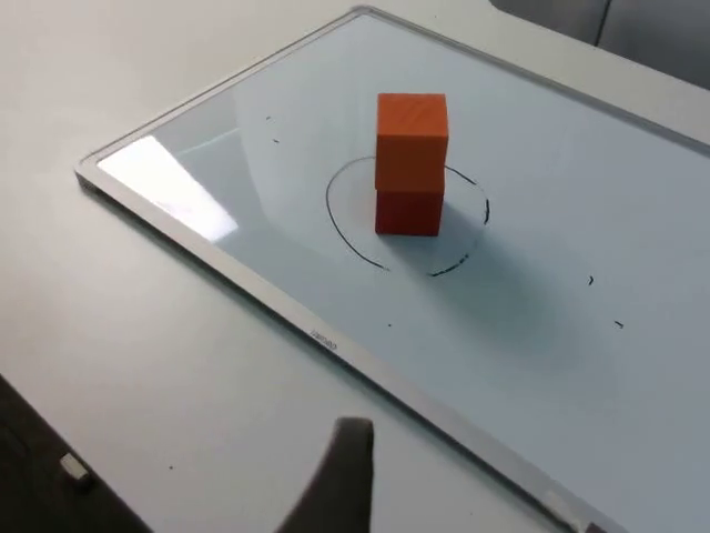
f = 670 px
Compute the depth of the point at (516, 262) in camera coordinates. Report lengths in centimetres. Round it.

51

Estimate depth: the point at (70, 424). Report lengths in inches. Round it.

17

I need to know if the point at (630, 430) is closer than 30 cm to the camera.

No.

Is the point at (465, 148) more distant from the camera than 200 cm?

No.

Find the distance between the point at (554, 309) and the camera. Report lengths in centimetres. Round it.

48

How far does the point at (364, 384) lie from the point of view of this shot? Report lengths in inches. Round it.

17

